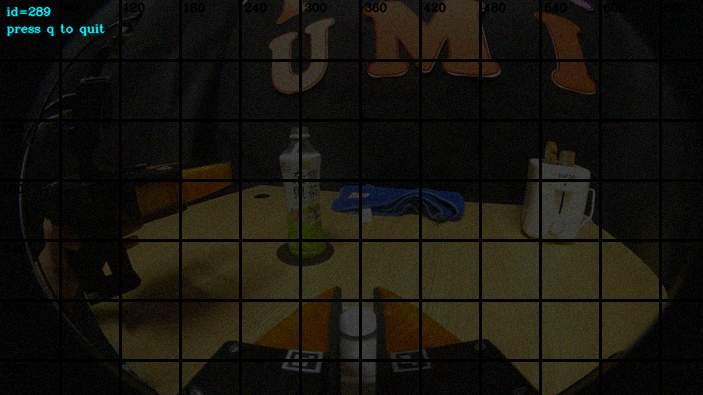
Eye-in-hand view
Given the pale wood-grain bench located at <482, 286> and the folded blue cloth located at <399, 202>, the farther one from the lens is the folded blue cloth.
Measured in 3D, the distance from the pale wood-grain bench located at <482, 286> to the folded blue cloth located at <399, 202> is 33 cm.
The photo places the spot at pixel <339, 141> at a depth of 71 cm.
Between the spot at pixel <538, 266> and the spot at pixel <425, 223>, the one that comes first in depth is the spot at pixel <538, 266>.
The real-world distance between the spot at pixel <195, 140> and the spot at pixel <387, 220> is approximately 95 cm.
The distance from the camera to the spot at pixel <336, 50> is 62 cm.
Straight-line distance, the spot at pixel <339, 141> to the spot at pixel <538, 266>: 65 cm.
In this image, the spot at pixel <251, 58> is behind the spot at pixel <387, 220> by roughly 28 cm.
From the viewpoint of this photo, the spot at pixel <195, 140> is 87 cm away.
